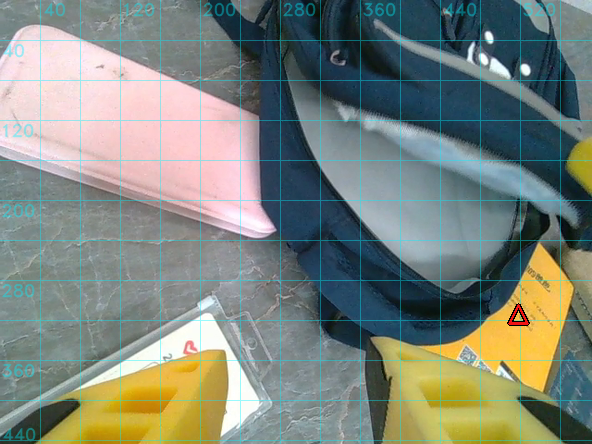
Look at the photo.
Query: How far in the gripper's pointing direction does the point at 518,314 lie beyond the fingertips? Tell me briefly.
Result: The point at 518,314: 0.20 m.
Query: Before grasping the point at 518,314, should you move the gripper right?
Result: yes
